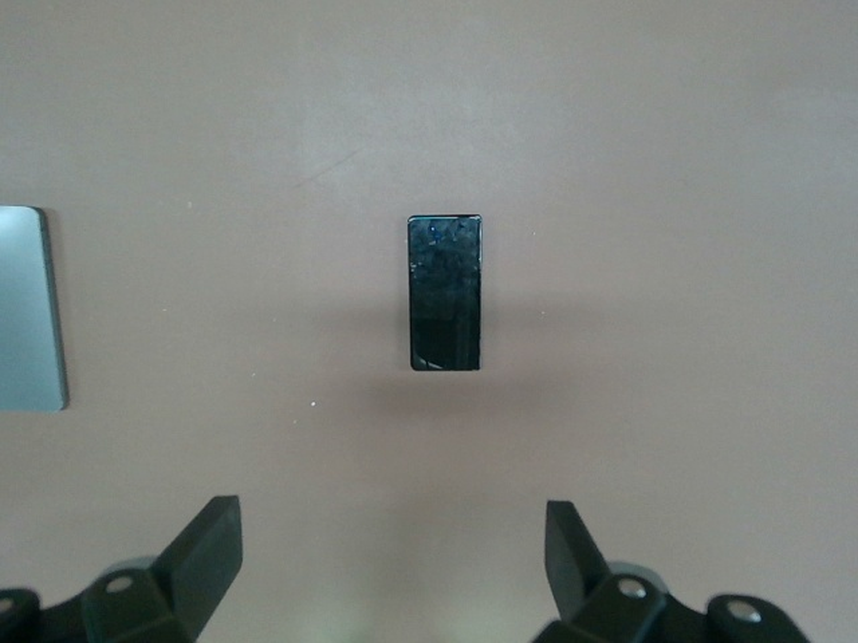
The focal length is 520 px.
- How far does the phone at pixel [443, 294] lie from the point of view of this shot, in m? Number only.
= 0.516
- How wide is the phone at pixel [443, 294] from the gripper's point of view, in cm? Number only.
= 7.0
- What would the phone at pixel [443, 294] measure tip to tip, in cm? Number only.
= 15.4
